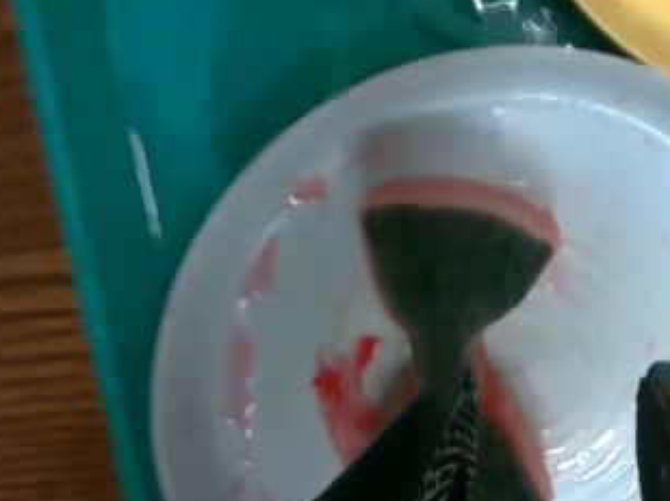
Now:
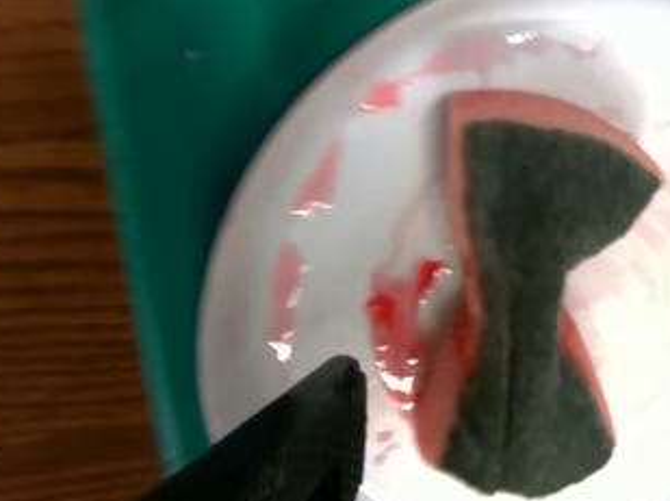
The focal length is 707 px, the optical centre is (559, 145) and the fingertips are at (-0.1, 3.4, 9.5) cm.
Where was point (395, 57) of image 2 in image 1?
[313, 154]
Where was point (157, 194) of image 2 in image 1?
[118, 293]
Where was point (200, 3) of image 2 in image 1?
[152, 127]
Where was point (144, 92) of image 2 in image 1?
[103, 206]
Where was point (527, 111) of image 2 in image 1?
[431, 193]
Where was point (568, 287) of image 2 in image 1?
[491, 354]
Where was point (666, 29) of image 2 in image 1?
[567, 107]
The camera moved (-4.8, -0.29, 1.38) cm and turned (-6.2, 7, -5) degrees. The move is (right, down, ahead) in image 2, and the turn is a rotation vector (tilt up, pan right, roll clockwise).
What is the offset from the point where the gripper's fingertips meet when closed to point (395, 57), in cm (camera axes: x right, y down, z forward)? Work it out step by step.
Match in image 1: (313, 154)
Lens distortion: small
With the camera's turn undone = (313, 154) rotated by (6.2, -7, 5) degrees = (213, 49)
Shift in x = 213 − 395 = -182 px
Pixels from centre = 213 − 559 = -346 px
Depth = (focal length × move right − pixels from centre × move ahead) ÷ shift = (707 × (-4.8) − (-346) × 1.38) ÷ (-182) = (-3393.6 − (-477.48)) ÷ (-182) = -2916.12 ÷ (-182) = 16.0 cm
Right of the camera = (x − centre x) × depth ÷ focal length = (395 − 559) × 16.0 ÷ 707 = -3.7 cm
Down from the camera = (y − centre y) × depth ÷ focal length = (57 − 145) × 16.0 ÷ 707 = -2.0 cm
From the fingertips = (right, down, depth) − fingertips = (-3.7, -2.0, 16.0) − (-0.1, 3.4, 9.5) = (-3.6, -5.4, 6.5) cm
Would the fingertips close on that exact spot? no
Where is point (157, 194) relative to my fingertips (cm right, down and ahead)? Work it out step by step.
Match in image 1: (118, 293)
Lens distortion: small
With the camera's turn undone = (118, 293) rotated by (6.2, -7, 5) degrees = (-14, 179)
Shift in x = -14 − 157 = -171 px
Pixels from centre = -14 − 559 = -573 px
Depth = (focal length × move right − pixels from centre × move ahead) ÷ shift = (707 × (-4.8) − (-573) × 1.38) ÷ (-171) = (-3393.6 − (-790.74)) ÷ (-171) = -2602.86 ÷ (-171) = 15.2 cm
Right of the camera = (x − centre x) × depth ÷ focal length = (157 − 559) × 15.2 ÷ 707 = -8.6 cm
Down from the camera = (y − centre y) × depth ÷ focal length = (194 − 145) × 15.2 ÷ 707 = 1.1 cm
From the fingertips = (right, down, depth) − fingertips = (-8.6, 1.1, 15.2) − (-0.1, 3.4, 9.5) = (-8.5, -2.3, 5.7) cm
Would the fingertips close on that exact spot? no
